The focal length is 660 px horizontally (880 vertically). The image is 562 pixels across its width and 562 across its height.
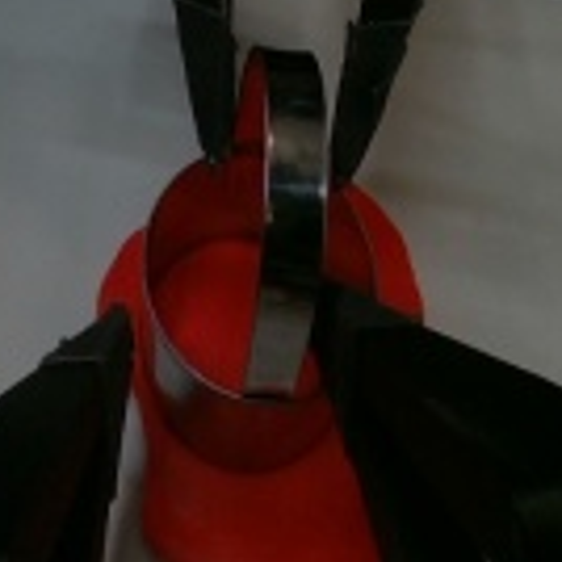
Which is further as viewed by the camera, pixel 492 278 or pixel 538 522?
pixel 492 278

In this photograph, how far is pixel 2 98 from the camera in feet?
0.611

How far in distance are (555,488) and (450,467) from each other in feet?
0.052

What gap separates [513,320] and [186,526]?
0.103m

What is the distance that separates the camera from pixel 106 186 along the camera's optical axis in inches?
7.13

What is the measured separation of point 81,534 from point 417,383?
0.195ft

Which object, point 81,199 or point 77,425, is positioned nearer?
point 77,425

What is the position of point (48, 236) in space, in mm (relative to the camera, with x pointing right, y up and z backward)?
(-63, 9, -171)

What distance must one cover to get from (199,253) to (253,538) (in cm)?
5.3

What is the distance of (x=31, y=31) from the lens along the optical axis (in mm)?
199

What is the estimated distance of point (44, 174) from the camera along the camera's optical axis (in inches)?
7.03

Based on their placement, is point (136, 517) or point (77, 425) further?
point (136, 517)

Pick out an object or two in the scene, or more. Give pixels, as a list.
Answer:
- round metal cutter (257,325)

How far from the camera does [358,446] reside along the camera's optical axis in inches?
5.13

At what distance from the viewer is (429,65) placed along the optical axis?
0.229 meters

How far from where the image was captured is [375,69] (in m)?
0.159

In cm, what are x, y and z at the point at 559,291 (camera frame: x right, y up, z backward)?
(8.0, -0.2, -19.9)

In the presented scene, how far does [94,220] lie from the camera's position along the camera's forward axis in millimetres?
176
